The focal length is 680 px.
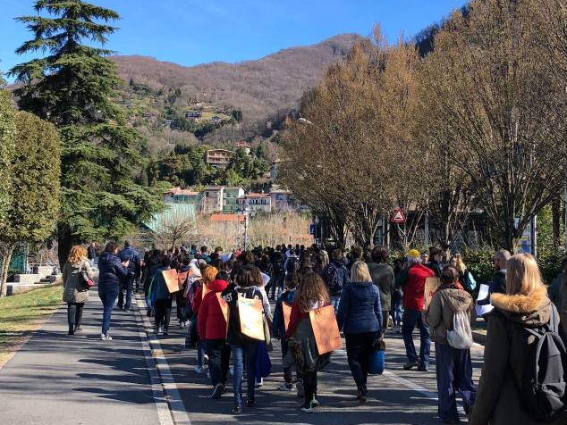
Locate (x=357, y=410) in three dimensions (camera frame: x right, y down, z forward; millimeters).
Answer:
(859, 2279, 7876)

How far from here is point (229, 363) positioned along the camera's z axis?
29.3 ft

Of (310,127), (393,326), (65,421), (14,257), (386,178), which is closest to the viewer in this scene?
(65,421)

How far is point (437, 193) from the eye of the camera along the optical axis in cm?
2608

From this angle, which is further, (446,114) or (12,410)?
(446,114)

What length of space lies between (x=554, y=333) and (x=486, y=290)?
4231mm

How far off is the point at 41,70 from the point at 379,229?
19.9m

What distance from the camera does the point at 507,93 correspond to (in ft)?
55.5

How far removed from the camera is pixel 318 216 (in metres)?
55.1

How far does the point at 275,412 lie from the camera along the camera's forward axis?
7933mm

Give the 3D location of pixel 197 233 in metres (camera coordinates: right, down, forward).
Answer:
(-7.44, 1.79, 60.01)

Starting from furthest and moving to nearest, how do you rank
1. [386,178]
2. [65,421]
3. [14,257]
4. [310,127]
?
[14,257] > [310,127] > [386,178] > [65,421]

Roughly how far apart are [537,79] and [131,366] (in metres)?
11.6

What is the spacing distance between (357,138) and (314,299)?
73.0 ft

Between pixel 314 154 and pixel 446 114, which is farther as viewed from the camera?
pixel 314 154

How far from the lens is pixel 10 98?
72.1 ft

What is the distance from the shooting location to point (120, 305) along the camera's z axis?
2137 cm

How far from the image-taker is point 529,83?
53.8 ft

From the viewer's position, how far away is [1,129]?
19.7 metres

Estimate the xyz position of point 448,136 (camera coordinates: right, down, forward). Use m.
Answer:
(4.69, -2.17, 18.82)

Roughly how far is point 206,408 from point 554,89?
11.6 m

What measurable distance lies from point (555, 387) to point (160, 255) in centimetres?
1407

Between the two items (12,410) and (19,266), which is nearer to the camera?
(12,410)
